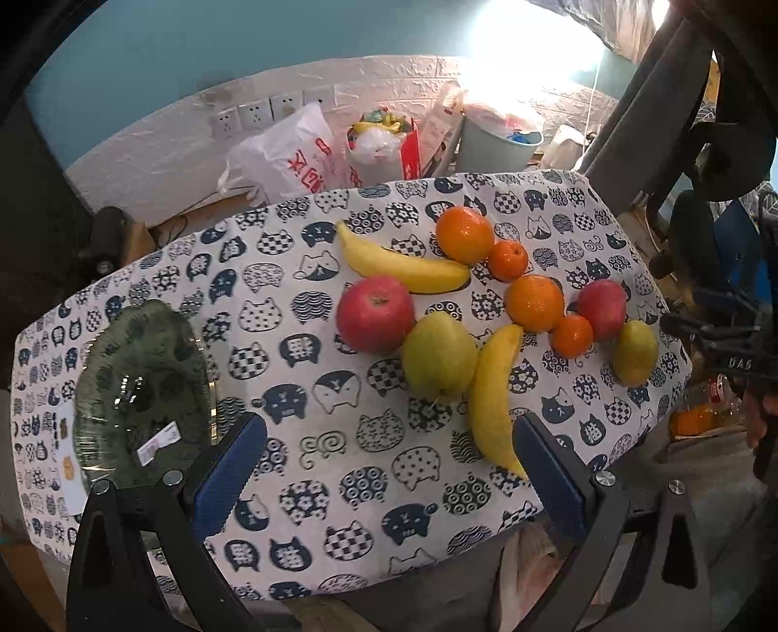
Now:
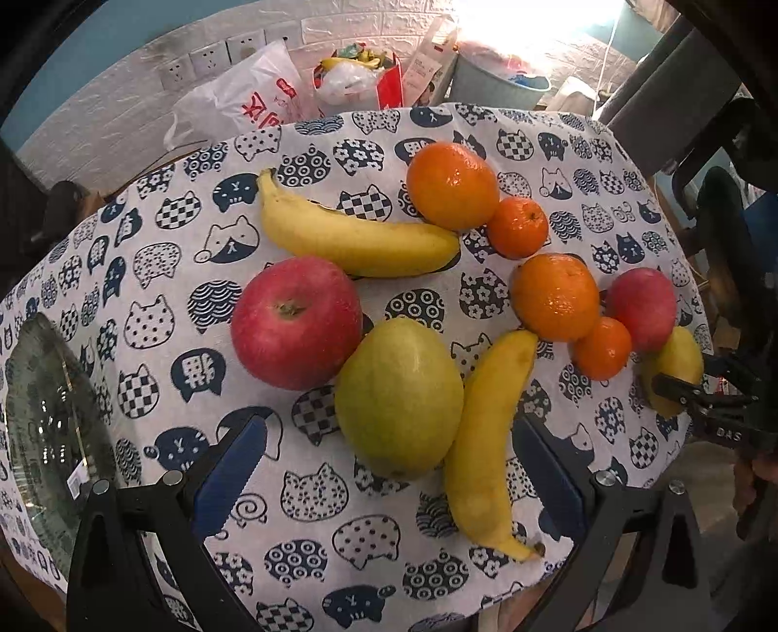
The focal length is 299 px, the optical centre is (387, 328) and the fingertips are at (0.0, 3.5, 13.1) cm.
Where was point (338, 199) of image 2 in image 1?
[390, 243]
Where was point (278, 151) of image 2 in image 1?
[347, 208]
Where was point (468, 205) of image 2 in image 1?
[475, 248]
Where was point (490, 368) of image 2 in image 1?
[494, 347]
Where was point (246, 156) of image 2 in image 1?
[323, 209]
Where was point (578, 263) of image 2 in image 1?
[551, 281]
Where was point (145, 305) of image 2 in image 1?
[257, 303]
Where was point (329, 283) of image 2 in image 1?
[399, 290]
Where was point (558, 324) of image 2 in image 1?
[537, 318]
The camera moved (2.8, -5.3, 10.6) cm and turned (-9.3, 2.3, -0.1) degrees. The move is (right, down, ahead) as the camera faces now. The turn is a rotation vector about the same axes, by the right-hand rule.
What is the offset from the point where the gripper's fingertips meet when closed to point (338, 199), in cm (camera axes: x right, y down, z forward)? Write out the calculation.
Match in image 1: (390, 243)
Lens distortion: too large to triangulate
Estimated depth ≈ 20.9 cm
Right of the camera ≈ -3.7 cm
Down from the camera ≈ -9.7 cm
Offset = (right, down, depth) - fingertips = (-3.7, -9.7, 20.9) - (0.0, 3.5, 13.1) = (-3.7, -13.2, 7.8) cm
If I closed now, would that point be between the fingertips? no
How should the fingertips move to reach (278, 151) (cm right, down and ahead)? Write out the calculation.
Match in image 1: (347, 208)
Lens distortion: too large to triangulate
Estimated depth ≈ 20.1 cm
Right of the camera ≈ -8.8 cm
Down from the camera ≈ -14.4 cm
Offset = (right, down, depth) - fingertips = (-8.8, -14.4, 20.1) - (0.0, 3.5, 13.1) = (-8.8, -17.9, 7.0) cm
If I closed now, would that point be between the fingertips? no
